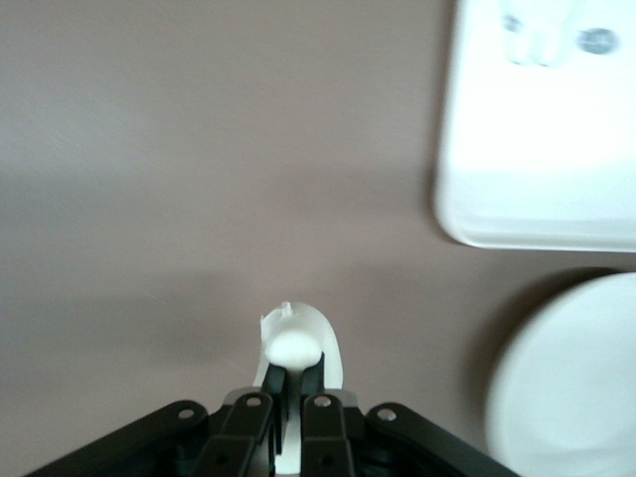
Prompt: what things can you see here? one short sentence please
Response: there's a black gripper with a white object, a white rounded rectangular item and a round white item on a greyish surface.

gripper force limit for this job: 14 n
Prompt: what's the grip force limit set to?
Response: 14 n

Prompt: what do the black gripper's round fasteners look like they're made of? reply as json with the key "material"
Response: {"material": "metal"}

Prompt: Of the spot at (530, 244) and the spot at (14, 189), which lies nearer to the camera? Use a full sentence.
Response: Between the spot at (14, 189) and the spot at (530, 244), the nearer to the camera turns out to be the spot at (14, 189).

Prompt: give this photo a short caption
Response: gripper holding a white object over a table

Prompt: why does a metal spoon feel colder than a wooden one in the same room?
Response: metal conducts heat away from your hand faster than wood does.

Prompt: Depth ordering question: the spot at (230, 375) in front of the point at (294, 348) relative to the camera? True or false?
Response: False

